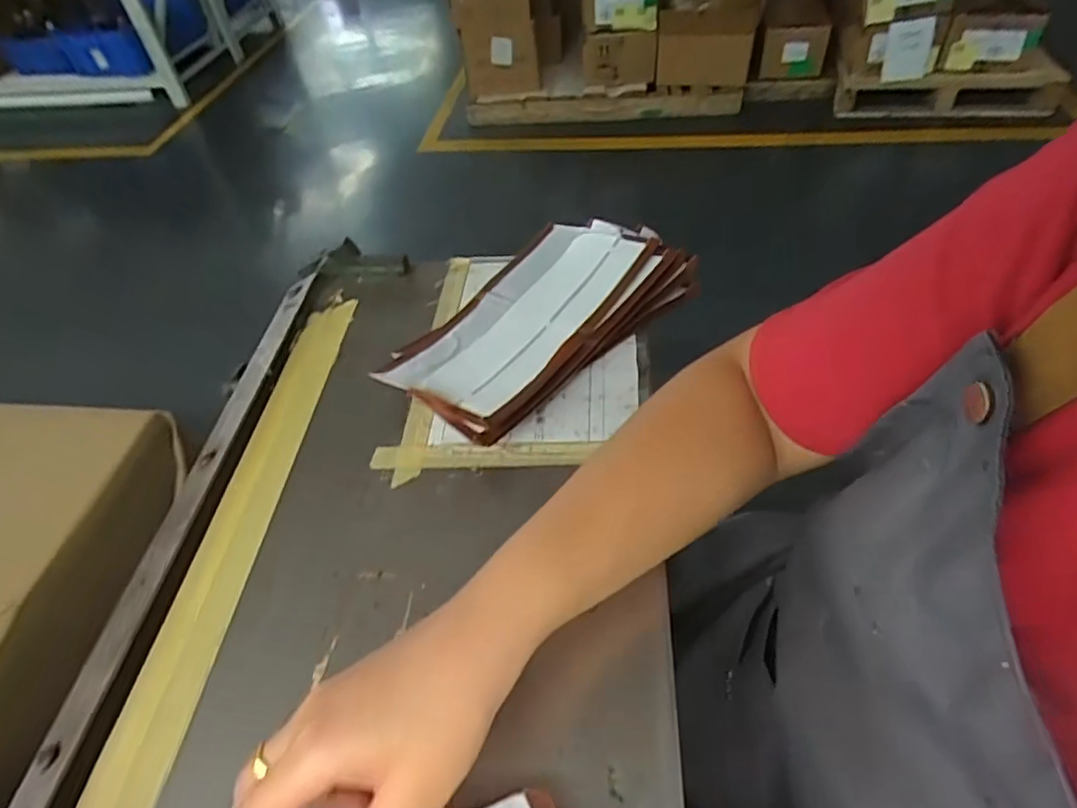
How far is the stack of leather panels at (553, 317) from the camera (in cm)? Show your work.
Edges: (427, 405), (652, 231)
Actual span ≈ 21.6 cm
Span in pixels = sqrt((652 - 427)^2 + (405 - 231)^2) = 284 px
Focal length ≈ 620 px
Depth = focal length * actual span / span in pixels = 620 * 21.6 / 284 = 47.2 cm
